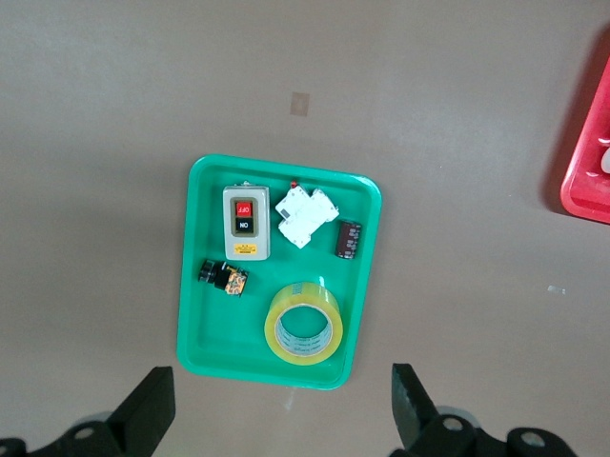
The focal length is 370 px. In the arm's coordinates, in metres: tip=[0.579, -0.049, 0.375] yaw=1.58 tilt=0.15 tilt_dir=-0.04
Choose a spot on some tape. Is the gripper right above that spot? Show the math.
Tape: pixel (297, 349)
Going straight down, the gripper lands at: (302, 218)
Error right in the picture ~ -0.011 m
Error up in the picture ~ -0.194 m
Picture right, in the arm's axes = (cos(yaw), sin(yaw)) = (cos(1.58), sin(1.58)) = (-0.009, 1.000)
Picture up, in the arm's axes = (-sin(yaw), cos(yaw)) = (-1.000, -0.009)
Move = error right * picture right + error up * picture up = -0.011 * (-0.009, 1.000) + (-0.194) * (-1.000, -0.009) = (0.194, -0.009) m
New position = tip + move = (0.579, -0.049) + (0.194, -0.009) = (0.773, -0.058) m
Length of the move = sqrt(0.194**2 + (-0.009)**2) = 0.194 m
Lined up (within 0.02 m)? 0.194 >= 0.02, so no
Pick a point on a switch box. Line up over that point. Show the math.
Switch box: pixel (244, 202)
Going straight down, the gripper lands at: (302, 218)
Error right in the picture ~ -0.073 m
Error up in the picture ~ 0.028 m
Picture right, in the arm's axes = (cos(yaw), sin(yaw)) = (cos(1.58), sin(1.58)) = (-0.009, 1.000)
Picture up, in the arm's axes = (-sin(yaw), cos(yaw)) = (-1.000, -0.009)
Move = error right * picture right + error up * picture up = -0.073 * (-0.009, 1.000) + 0.028 * (-1.000, -0.009) = (-0.027, -0.073) m
New position = tip + move = (0.579, -0.049) + (-0.027, -0.073) = (0.552, -0.122) m
Length of the move = sqrt((-0.027)**2 + (-0.073)**2) = 0.078 m
Already lined up (within 0.02 m)? 0.078 >= 0.02, so no
